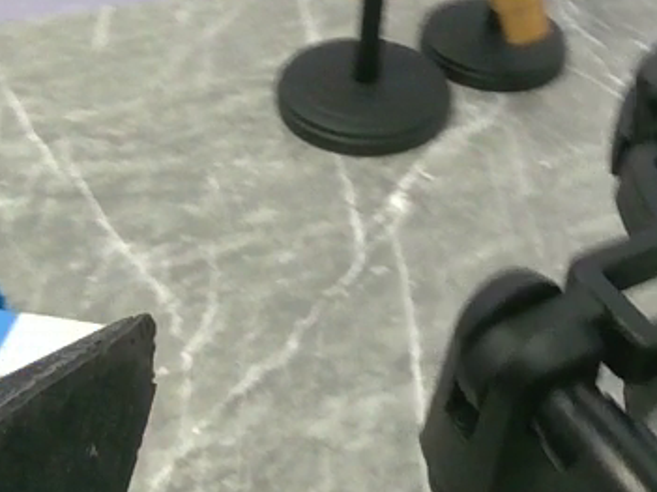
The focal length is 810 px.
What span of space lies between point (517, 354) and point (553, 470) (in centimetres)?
1.5

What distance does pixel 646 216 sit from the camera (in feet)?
0.40

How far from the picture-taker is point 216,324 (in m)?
0.40

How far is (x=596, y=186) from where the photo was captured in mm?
479

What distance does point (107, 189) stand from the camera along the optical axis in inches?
18.50

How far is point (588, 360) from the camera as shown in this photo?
0.10 meters

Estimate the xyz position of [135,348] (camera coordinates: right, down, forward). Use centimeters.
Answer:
(-3.3, 1.8, 14.5)

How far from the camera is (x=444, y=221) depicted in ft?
1.50

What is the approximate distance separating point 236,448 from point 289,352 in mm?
56

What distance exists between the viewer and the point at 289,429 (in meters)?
0.36

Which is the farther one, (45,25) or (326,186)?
(45,25)

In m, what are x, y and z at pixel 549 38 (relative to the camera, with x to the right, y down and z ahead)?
(0.162, -0.152, 0.577)

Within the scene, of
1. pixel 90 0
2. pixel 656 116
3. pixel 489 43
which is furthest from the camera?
pixel 90 0

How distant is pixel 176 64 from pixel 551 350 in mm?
499

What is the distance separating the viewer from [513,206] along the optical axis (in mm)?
465

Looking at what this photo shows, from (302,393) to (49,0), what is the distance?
38.3 centimetres

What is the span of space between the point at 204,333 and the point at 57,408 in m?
0.28

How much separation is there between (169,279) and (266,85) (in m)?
0.18

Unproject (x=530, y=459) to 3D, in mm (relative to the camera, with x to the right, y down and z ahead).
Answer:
(28, 29, 108)

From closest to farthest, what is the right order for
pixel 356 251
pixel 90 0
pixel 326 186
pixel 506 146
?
1. pixel 356 251
2. pixel 326 186
3. pixel 506 146
4. pixel 90 0

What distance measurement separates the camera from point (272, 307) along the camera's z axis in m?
0.41

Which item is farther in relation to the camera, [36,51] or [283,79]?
[36,51]

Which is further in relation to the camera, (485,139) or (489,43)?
(489,43)
